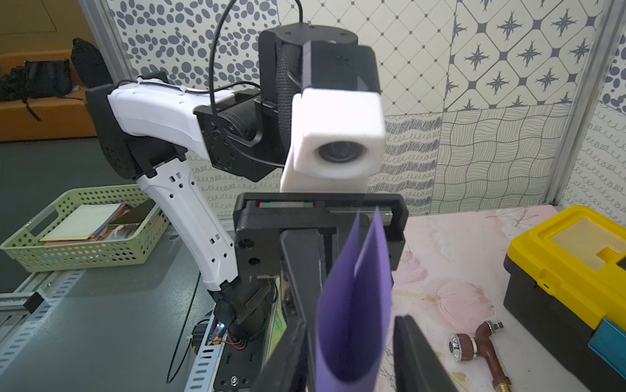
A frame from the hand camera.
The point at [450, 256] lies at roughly 0.661 m from the camera.
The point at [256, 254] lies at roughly 0.177 m from the camera.
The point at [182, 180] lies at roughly 0.463 m from the camera.
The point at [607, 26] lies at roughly 0.514 m from the camera.
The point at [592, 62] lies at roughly 0.560 m from the camera.
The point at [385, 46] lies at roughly 0.580 m from the camera.
